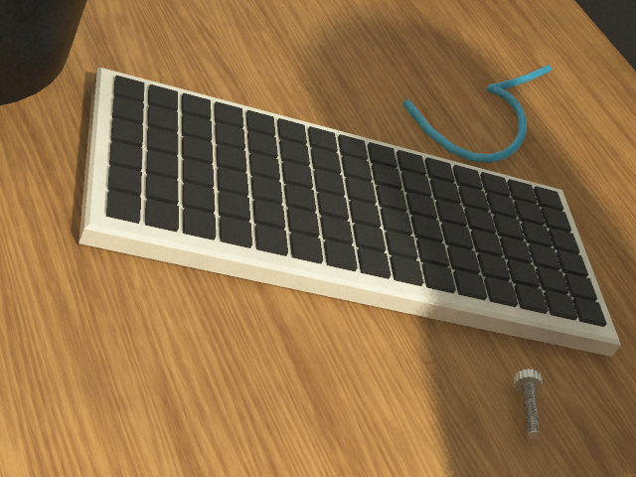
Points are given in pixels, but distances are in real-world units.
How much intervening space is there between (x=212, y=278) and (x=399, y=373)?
0.341 ft

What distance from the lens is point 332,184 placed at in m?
0.616

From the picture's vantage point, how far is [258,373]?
0.518 m

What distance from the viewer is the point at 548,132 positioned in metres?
0.787

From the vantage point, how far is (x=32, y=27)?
55.5cm

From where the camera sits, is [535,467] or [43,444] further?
[535,467]

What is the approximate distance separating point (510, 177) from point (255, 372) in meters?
0.254

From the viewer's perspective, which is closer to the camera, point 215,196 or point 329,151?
point 215,196

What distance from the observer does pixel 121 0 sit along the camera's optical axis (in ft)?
2.286

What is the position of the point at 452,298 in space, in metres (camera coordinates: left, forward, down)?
(-0.071, 0.590, 0.032)

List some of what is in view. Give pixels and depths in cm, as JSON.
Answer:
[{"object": "keyboard", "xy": [333, 215], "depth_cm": 59.8}]

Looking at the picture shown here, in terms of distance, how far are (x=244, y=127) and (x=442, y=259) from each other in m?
0.133

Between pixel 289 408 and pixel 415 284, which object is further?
pixel 415 284

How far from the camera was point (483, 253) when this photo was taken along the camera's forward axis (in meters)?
0.624

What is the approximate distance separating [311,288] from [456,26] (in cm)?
35.6

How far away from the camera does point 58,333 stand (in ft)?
1.605

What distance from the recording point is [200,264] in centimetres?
54.7

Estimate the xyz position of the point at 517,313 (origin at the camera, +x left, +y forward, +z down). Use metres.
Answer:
(-0.107, 0.602, 0.040)
